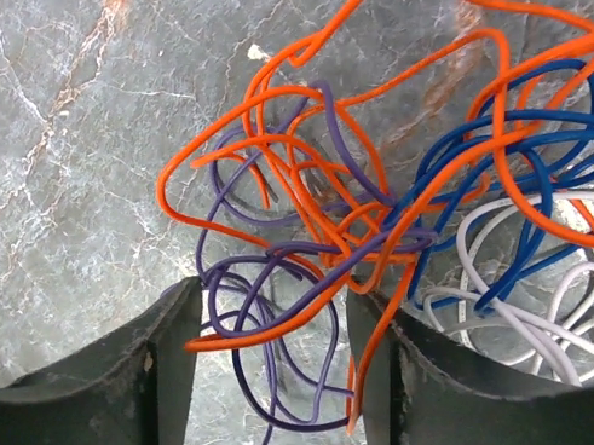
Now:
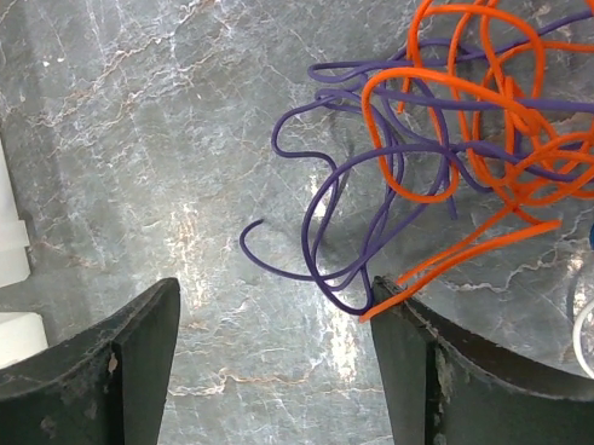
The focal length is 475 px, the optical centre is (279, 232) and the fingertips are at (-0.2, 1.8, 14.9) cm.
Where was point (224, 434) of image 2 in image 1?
out of view
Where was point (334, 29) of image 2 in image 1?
[146, 147]
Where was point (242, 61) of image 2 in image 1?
[86, 193]
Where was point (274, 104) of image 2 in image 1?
[125, 225]
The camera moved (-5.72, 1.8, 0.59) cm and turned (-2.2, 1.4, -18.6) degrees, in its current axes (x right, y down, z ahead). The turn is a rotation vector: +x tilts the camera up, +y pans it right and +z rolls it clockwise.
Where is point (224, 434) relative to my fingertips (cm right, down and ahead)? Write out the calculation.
In image 1: out of view, so can't triangulate
Depth ~ 21.8 cm
Right of the camera = (x - centre x) * depth / focal length = (224 - 279) * 21.8 / 475 = -2.5 cm
Down from the camera = (y - centre y) * depth / focal length = (434 - 232) * 21.8 / 475 = 9.3 cm
Offset = (right, down, depth) - fingertips = (-2.5, 9.3, 21.8) - (-0.2, 1.8, 14.9) = (-2.3, 7.5, 6.9) cm
Between the fingers? no
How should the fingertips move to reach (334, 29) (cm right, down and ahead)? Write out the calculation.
In image 1: (146, 147)
Lens distortion: small
Corrected for the turn = (146, 147) rotated by (2.2, -1.4, 18.6) degrees = (170, 87)
Disparity in x = 170 - 334 = -164 px
Pixels from centre = 170 - 279 = -109 px
Depth = (focal length * move right - pixels from centre * move ahead) / disparity = (475 * (-5.72) - (-109) * 0.59) / (-164) = (-2717 - (-64.31)) / (-164) = -2652.69 / (-164) = 16.2 cm
Right of the camera = (x - centre x) * depth / focal length = (334 - 279) * 16.2 / 475 = 1.9 cm
Down from the camera = (y - centre y) * depth / focal length = (29 - 232) * 16.2 / 475 = -6.9 cm
Offset = (right, down, depth) - fingertips = (1.9, -6.9, 16.2) - (-0.2, 1.8, 14.9) = (2.1, -8.7, 1.3) cm
Between the fingers? no
